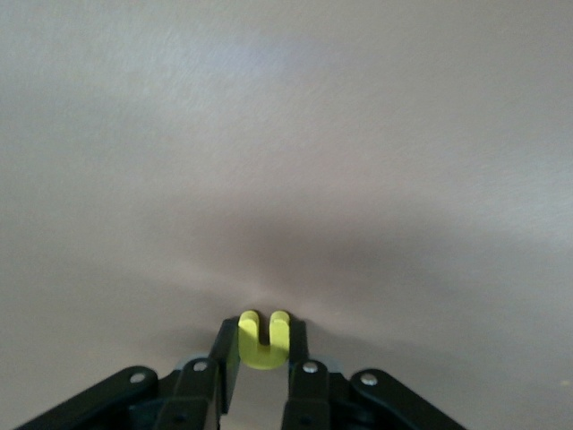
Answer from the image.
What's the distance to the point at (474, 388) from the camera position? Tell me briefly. Roughly 0.167 m from the viewpoint.
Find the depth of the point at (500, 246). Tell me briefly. Around 0.157 m.
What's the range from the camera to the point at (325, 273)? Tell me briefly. Approximately 0.161 m.
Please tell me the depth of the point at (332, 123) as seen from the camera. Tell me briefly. Looks like 0.151 m.
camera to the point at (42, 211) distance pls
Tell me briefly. It's roughly 0.161 m from the lens.
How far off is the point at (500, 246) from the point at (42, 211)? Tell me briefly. Estimated: 0.212 m.
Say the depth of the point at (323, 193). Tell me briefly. 0.156 m or so.
